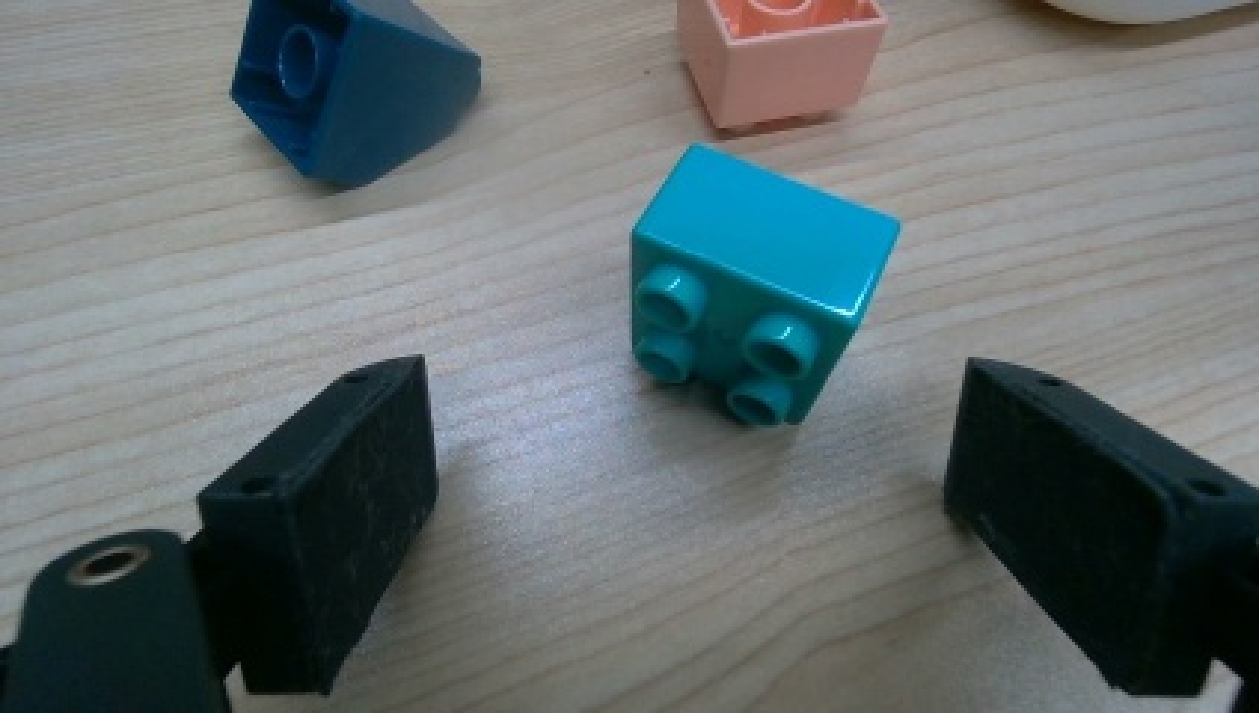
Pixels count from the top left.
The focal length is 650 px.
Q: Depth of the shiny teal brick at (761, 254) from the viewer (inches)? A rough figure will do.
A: 3 inches.
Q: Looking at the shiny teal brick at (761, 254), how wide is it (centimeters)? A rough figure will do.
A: 3 centimeters.
